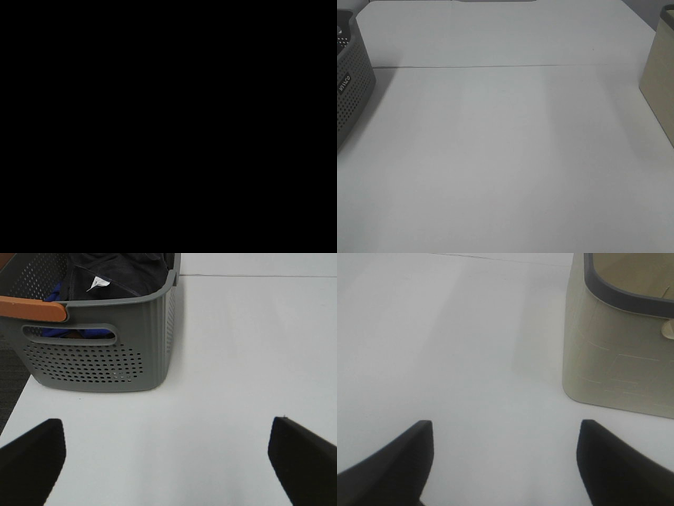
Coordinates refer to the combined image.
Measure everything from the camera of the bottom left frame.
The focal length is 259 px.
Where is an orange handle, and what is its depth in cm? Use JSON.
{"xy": [31, 308], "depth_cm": 29.8}
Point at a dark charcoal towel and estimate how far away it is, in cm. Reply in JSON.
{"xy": [118, 271], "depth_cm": 52.0}
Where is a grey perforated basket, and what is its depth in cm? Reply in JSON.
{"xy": [105, 363], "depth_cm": 38.3}
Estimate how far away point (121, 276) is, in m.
0.51
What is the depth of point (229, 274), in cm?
70.1
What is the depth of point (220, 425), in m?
0.41
